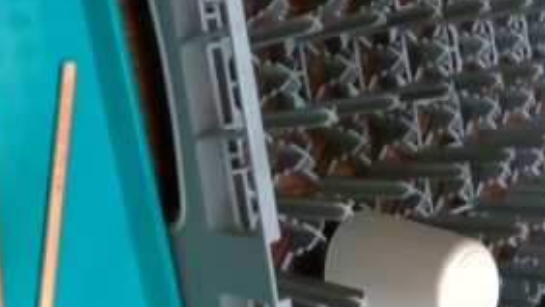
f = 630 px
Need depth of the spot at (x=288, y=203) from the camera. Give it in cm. approximately 42.0 centimetres
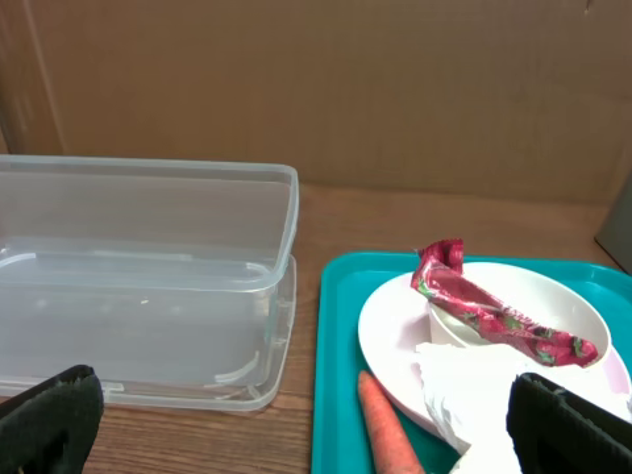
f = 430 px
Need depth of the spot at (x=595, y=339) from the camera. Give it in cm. approximately 29.2 centimetres
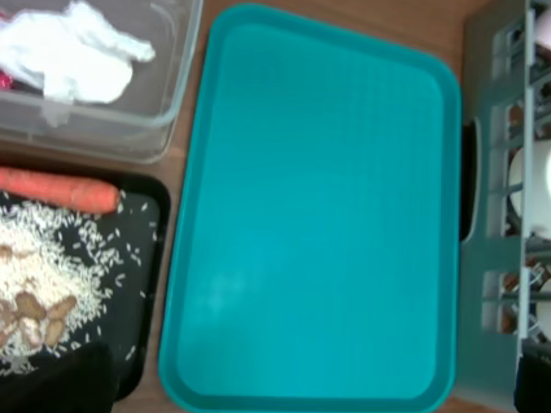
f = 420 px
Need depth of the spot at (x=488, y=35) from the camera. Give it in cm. approximately 49.7 centimetres
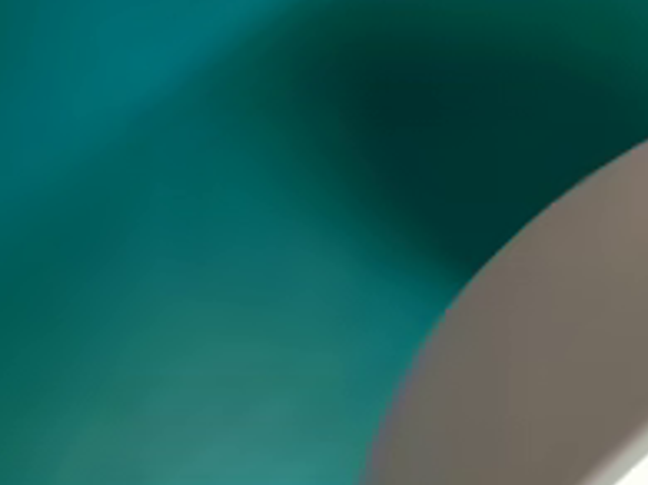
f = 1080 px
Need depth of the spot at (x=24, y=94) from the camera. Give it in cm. approximately 15.0 centimetres
